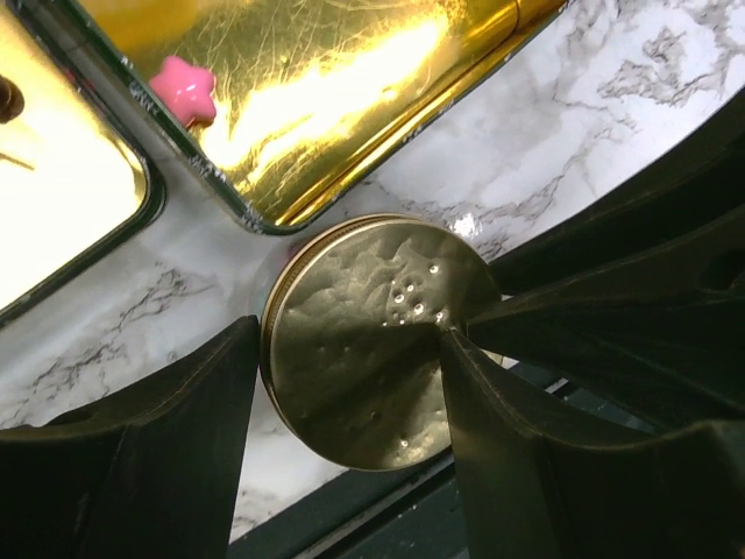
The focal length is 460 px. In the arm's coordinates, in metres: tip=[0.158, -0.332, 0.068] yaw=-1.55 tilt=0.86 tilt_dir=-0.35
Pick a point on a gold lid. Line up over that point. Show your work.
Gold lid: at (361, 305)
Spot straight below the gripper: (356, 342)
Gap right in the image ≈ -0.003 m
Gap up in the image ≈ 0.013 m
Image right, in the arm's axes = (cos(yaw), sin(yaw)) = (cos(-1.55), sin(-1.55)) = (0.021, -1.000)
Image up, in the arm's axes = (-sin(yaw), cos(yaw)) = (1.000, 0.021)
Move = gap right × image right + gap up × image up = -0.003 × (0.021, -1.000) + 0.013 × (1.000, 0.021) = (0.013, 0.003) m
New position = tip + move = (0.158, -0.332) + (0.013, 0.003) = (0.171, -0.329) m
Length of the move = √(0.013² + 0.003²) = 0.013 m
Lined up before moving (within 0.02 m)? 0.013 < 0.02, so yes
